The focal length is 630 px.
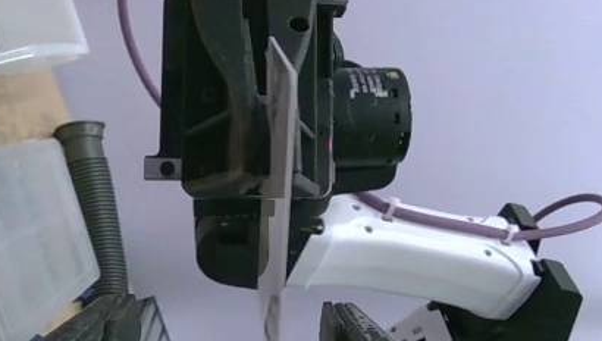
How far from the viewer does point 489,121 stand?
2.652 ft

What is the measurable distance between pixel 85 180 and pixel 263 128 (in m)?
0.499

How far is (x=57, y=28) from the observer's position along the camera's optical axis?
566mm

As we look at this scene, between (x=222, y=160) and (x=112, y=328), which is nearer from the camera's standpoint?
(x=112, y=328)

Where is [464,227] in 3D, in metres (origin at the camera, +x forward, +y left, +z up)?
(0.451, -0.115, -0.040)

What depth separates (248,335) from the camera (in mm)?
877

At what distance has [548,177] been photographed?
0.827 m

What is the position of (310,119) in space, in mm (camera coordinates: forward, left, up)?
(259, -3, 20)

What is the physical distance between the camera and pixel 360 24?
0.776m

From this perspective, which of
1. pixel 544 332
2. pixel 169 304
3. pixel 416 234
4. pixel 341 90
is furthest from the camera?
pixel 169 304

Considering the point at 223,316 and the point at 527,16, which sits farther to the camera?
the point at 223,316

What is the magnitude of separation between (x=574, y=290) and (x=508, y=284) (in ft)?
0.144

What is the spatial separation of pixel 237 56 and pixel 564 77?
0.677 metres

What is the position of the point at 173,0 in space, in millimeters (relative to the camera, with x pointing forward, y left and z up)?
(260, 52, 69)

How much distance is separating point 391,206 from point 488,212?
452mm

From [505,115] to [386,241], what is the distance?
466 millimetres

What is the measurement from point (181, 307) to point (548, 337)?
548 mm

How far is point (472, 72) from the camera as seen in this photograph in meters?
0.794

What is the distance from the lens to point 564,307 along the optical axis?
0.435 meters

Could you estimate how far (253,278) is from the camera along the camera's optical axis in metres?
0.356

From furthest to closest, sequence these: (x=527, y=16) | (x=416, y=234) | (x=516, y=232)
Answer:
(x=527, y=16) > (x=516, y=232) > (x=416, y=234)

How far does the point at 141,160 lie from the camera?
2.638 feet

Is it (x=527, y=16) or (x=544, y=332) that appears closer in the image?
(x=544, y=332)
